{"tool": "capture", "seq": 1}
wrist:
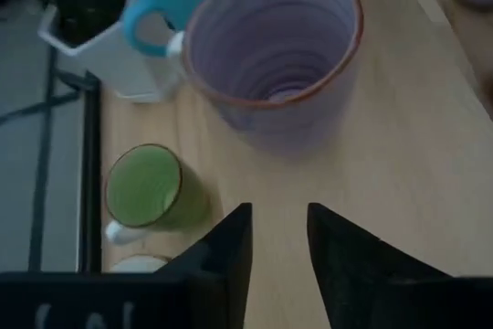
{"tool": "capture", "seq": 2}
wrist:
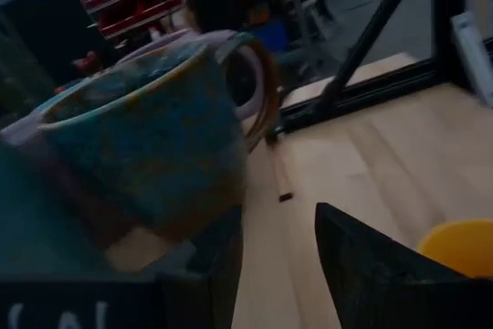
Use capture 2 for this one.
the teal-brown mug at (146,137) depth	16 centimetres
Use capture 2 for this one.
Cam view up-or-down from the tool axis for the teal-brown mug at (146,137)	up
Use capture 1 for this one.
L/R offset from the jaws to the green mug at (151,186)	left by 12 centimetres
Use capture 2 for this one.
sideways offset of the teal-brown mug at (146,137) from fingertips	left by 7 centimetres
